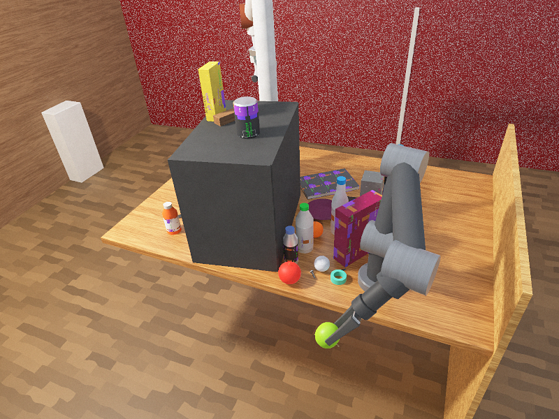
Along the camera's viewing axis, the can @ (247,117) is 1.18 m out.
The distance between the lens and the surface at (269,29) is 1.45 m.
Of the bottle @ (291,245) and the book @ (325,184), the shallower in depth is the bottle.
